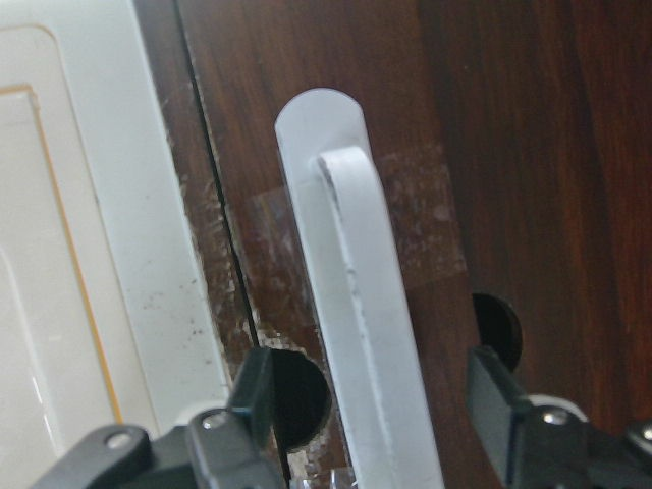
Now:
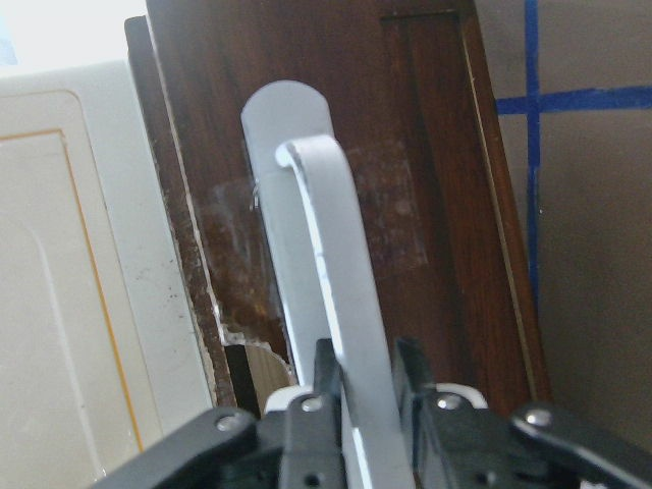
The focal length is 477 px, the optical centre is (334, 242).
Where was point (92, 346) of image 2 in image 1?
[83, 403]
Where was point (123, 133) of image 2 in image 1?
[121, 90]
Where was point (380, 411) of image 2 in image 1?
moved
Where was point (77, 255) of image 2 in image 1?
[59, 272]
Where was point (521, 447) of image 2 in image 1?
on the gripper
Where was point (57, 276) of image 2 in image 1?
[31, 303]
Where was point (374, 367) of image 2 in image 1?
moved
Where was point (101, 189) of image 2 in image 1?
[90, 176]
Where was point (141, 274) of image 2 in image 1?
[150, 301]
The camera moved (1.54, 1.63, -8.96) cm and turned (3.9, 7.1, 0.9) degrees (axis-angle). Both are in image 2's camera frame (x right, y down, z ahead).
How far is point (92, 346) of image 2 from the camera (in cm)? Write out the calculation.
Same point in image 1: (83, 403)
Lens distortion: small
With the camera's turn undone = (83, 403) rotated by (-3.9, -7.1, -0.9) degrees = (-4, 460)
Shift in y = 460 − 346 = 114 px
Pixels from centre = 460 − 242 = 218 px
Depth = (focal length × move down − pixels from centre × move ahead) / shift = (477 × 1.63 − 218 × (-8.96)) / 114 = (777.51 − (-1953.28)) / 114 = 2730.79 / 114 = 24.0 cm
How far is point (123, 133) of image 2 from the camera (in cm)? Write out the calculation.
Same point in image 1: (121, 90)
Lens distortion: small
With the camera's turn undone = (121, 90) rotated by (-3.9, -7.1, -0.9) degrees = (48, 120)
Shift in x = 48 − 123 = -75 px
Pixels from centre = 48 − 334 = -286 px
Depth = (focal length × move right − pixels from centre × move ahead) / shift = (477 × 1.54 − (-286) × (-8.96)) / (-75) = (734.58 − 2562.56) / (-75) = -1827.98 / (-75) = 24.4 cm
